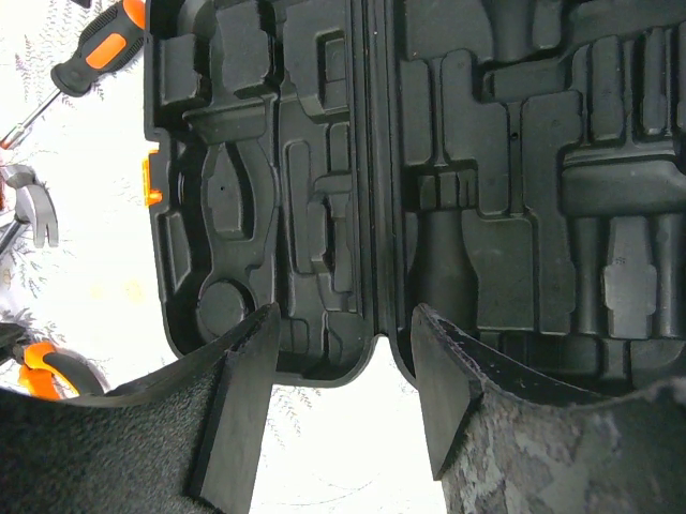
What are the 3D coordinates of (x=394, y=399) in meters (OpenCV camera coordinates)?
(0.028, 0.081, 0.245)

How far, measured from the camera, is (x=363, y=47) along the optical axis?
20.9 centimetres

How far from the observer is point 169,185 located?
0.848ft

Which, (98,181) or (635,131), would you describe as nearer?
(635,131)

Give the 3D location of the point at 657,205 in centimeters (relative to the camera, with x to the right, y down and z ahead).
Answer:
(13.1, -2.4, 17.5)

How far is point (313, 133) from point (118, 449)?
0.215m

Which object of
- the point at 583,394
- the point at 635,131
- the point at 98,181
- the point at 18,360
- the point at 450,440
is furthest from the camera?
the point at 18,360

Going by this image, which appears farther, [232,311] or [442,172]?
[232,311]

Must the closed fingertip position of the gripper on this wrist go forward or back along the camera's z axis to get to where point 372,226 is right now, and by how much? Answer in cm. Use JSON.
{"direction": "forward", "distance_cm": 6.5}

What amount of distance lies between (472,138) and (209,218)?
16.7 cm

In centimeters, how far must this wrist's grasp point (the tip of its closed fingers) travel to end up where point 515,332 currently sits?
9.9

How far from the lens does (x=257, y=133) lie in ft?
0.843

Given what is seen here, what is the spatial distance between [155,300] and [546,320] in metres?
0.264

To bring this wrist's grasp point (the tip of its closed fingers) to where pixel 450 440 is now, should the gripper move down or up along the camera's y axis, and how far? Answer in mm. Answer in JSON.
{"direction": "down", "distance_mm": 22}

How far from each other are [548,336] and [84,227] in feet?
1.135

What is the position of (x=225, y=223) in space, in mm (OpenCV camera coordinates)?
(-74, -24, 257)

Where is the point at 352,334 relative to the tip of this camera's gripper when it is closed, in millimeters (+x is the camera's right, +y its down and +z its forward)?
(4, 23, 92)

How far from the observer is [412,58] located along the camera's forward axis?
8.14 inches

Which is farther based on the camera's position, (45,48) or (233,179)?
(45,48)

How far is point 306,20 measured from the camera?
22.5 cm

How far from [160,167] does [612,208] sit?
0.810ft

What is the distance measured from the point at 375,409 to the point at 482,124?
0.168 meters

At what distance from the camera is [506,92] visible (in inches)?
7.98

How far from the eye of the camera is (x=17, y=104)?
0.363 meters

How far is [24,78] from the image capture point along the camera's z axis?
1.173ft

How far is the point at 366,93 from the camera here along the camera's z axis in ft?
0.689

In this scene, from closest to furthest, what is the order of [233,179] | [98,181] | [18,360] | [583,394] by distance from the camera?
1. [583,394]
2. [233,179]
3. [98,181]
4. [18,360]
